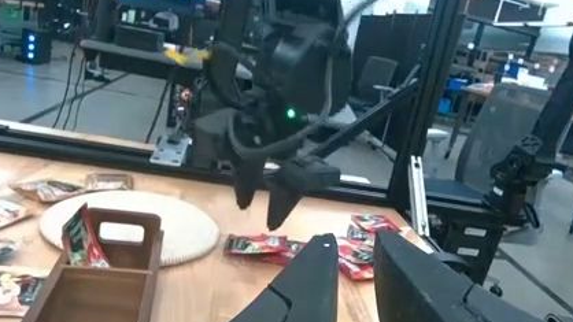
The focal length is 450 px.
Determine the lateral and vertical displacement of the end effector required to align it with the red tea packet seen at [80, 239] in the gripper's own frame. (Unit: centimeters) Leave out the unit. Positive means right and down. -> -21.7, 14.0
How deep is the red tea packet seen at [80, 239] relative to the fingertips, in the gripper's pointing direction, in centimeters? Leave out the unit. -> 25.1
